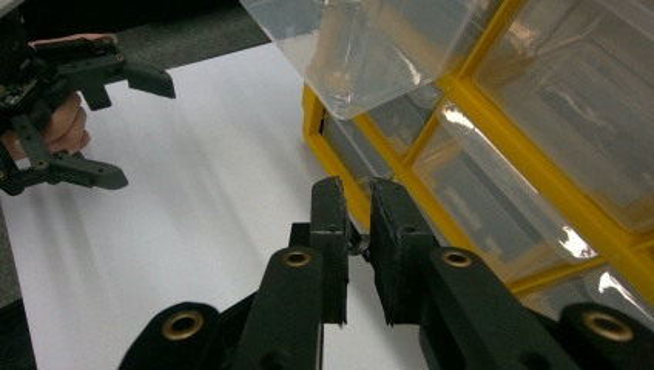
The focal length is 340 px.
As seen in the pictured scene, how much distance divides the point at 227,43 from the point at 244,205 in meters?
1.252

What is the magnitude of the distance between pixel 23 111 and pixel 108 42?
3.44 inches

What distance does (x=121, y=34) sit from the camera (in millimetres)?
1338

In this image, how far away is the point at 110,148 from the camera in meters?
0.379

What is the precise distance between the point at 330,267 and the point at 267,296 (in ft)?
0.076

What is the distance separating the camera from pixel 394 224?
0.080 meters

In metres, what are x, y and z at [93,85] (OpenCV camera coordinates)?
(-0.193, -0.082, 0.276)

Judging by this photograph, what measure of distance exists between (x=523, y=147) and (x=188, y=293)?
0.982 ft

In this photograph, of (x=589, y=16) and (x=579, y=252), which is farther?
(x=579, y=252)

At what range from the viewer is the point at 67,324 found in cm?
28.8

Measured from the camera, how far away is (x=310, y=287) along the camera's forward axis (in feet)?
0.202

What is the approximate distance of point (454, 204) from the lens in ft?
0.828

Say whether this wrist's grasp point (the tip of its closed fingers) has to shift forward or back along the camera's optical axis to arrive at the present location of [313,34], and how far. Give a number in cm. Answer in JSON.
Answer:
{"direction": "forward", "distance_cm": 3.9}

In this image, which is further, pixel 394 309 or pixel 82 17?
pixel 82 17

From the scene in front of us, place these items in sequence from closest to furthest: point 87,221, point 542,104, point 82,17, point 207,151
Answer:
1. point 542,104
2. point 87,221
3. point 207,151
4. point 82,17

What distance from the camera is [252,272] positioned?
0.335m

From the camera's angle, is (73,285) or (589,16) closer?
(589,16)

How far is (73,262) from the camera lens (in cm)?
31.3

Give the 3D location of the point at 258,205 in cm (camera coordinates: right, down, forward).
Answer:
(-7.6, 2.3, 37.3)

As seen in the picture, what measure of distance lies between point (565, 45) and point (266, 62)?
1.345 feet

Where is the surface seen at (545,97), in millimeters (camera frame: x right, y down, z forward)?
(109, -43, 166)

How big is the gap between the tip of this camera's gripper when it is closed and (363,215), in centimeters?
25.3

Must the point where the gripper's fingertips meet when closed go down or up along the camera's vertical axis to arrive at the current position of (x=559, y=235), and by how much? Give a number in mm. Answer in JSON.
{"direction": "down", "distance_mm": 20}

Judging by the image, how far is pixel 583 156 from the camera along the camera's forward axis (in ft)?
0.531

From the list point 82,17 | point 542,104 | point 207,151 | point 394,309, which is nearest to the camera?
point 394,309

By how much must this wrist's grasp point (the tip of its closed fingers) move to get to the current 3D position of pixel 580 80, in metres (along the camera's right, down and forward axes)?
(0.105, -0.053, 0.037)

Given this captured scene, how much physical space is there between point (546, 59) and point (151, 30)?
1.582 meters
